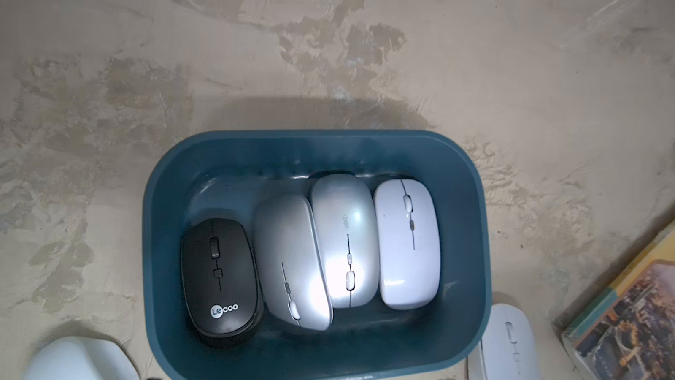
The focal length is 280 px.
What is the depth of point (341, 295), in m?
0.229
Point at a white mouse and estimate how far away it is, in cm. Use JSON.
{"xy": [81, 375], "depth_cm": 20.2}
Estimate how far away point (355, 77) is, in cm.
26.9
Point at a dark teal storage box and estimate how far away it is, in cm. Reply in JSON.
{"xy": [221, 172], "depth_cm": 23.6}
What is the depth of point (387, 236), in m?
0.241
